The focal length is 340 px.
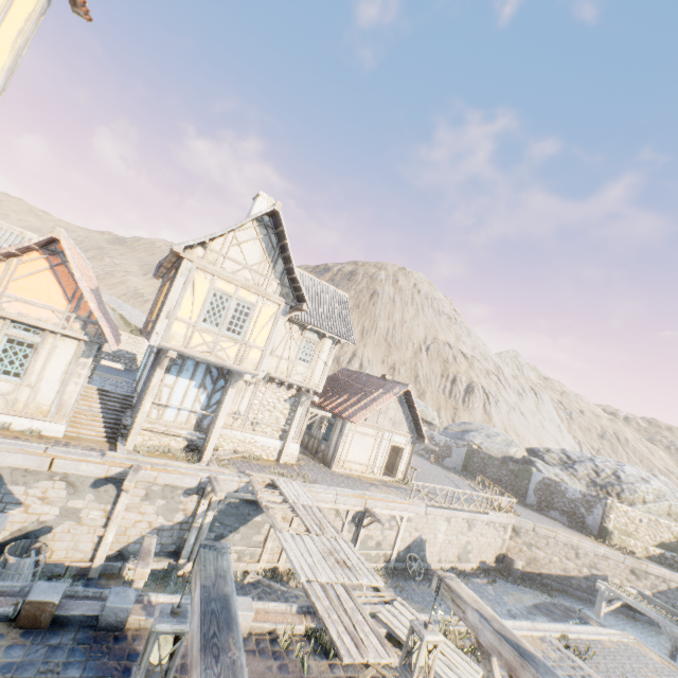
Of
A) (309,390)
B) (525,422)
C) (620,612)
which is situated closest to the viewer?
(309,390)

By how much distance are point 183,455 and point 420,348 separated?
232 feet

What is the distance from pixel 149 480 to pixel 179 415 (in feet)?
9.54

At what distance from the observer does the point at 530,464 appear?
3378cm

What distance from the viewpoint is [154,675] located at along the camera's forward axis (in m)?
2.70

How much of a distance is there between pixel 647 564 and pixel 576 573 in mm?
4682

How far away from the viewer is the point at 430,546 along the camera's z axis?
1870cm

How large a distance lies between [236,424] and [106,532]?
658 centimetres

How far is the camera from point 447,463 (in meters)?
37.5

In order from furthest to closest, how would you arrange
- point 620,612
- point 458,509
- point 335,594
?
1. point 620,612
2. point 458,509
3. point 335,594

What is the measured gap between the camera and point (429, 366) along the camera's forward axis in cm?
7412

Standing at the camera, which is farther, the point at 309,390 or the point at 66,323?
the point at 309,390

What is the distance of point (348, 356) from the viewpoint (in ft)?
226

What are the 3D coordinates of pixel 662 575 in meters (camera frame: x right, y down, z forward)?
(21.06, 15.41, 22.06)

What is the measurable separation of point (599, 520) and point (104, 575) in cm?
3187

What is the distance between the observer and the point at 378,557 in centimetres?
1677

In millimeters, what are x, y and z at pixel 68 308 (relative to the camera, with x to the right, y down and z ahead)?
(-8951, -998, 11211)

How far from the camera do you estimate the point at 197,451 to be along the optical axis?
14000 millimetres

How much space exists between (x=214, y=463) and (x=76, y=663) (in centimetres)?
866

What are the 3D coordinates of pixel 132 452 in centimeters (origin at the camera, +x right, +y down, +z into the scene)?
(-707, 391, 1162)

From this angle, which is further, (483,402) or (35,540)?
(483,402)

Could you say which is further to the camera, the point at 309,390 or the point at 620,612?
the point at 620,612

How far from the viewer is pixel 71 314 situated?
1127cm
